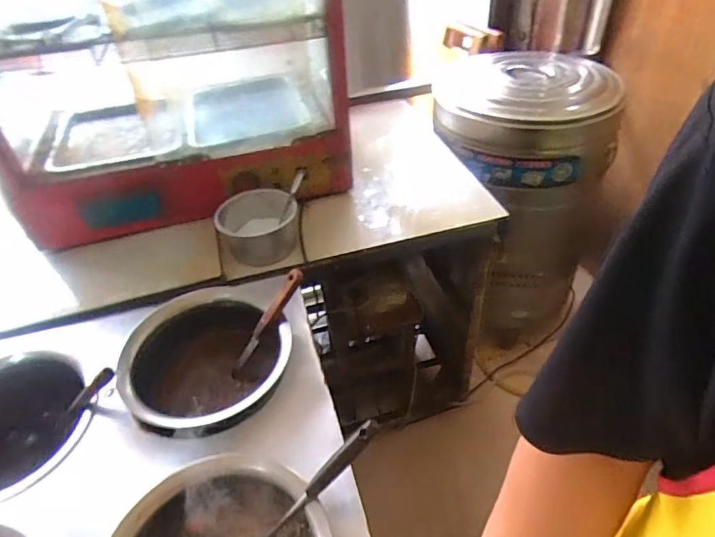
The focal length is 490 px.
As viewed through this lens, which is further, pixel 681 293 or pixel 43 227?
pixel 43 227

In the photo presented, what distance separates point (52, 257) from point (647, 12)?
61.97 inches

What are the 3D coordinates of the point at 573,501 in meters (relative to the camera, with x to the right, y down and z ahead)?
(0.158, 0.171, 0.361)

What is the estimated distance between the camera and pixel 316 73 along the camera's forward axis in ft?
4.324

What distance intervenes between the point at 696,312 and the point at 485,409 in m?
1.398

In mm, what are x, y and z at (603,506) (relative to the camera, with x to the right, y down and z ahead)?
(180, 174, 360)

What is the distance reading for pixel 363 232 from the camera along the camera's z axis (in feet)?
3.906

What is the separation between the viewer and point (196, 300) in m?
0.860

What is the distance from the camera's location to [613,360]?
0.853 feet

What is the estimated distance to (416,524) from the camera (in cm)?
138.4

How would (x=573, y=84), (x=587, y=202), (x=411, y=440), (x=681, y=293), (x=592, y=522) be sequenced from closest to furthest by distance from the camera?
(x=681, y=293), (x=592, y=522), (x=573, y=84), (x=587, y=202), (x=411, y=440)

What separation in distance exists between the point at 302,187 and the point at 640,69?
1.053 metres

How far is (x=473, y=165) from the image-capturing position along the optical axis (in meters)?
1.272

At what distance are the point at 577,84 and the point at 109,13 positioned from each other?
3.315 ft

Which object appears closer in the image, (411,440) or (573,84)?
(573,84)

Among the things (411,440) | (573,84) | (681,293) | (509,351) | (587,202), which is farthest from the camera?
(509,351)

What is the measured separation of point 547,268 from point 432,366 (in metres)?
0.458

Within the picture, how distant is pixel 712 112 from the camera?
0.188 metres

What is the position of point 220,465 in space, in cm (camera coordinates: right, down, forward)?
(-17.7, 25.4, 63.6)

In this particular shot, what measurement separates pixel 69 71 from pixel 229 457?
3.426ft

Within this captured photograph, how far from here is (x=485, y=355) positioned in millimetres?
1667

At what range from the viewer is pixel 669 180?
0.197m

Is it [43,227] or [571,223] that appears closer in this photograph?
[43,227]
